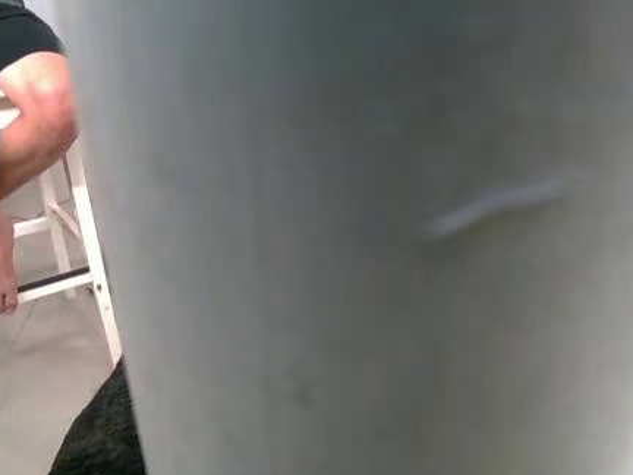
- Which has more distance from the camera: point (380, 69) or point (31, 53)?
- Point (31, 53).
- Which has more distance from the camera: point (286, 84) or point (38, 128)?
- Point (38, 128).
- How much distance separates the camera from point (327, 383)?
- Roughly 0.052 m.
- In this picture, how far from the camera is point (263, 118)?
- Roughly 0.046 m.
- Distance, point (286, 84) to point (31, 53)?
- Roughly 1.082 m.
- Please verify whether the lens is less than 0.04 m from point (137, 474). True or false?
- False.
